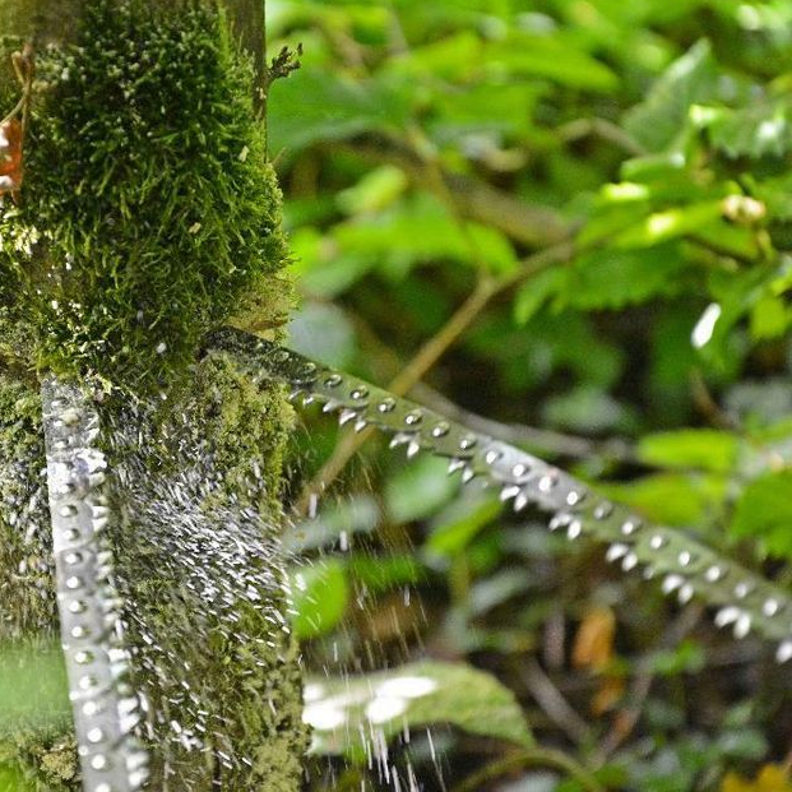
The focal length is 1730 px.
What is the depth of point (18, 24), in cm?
34.3
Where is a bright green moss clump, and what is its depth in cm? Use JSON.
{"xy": [116, 203], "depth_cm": 35.3}
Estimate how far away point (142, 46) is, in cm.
34.6
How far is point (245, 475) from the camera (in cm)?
37.7
